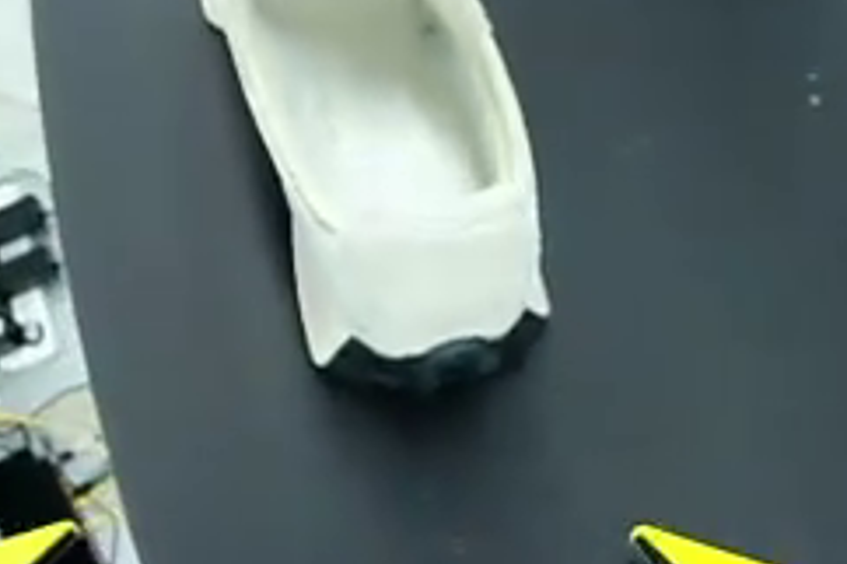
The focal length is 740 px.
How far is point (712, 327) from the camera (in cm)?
27.9
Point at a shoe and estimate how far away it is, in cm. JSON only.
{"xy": [372, 99], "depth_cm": 27.5}
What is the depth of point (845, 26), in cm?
31.2
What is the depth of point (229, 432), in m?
0.282
